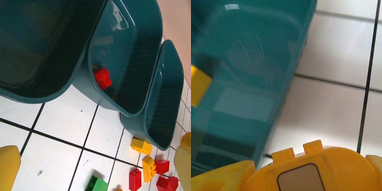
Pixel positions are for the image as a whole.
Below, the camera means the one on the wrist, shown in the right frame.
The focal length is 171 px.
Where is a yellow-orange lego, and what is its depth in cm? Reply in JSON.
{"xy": [308, 168], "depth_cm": 7.3}
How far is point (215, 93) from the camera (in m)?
0.204
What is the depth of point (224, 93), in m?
0.204
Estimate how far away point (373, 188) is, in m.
0.073
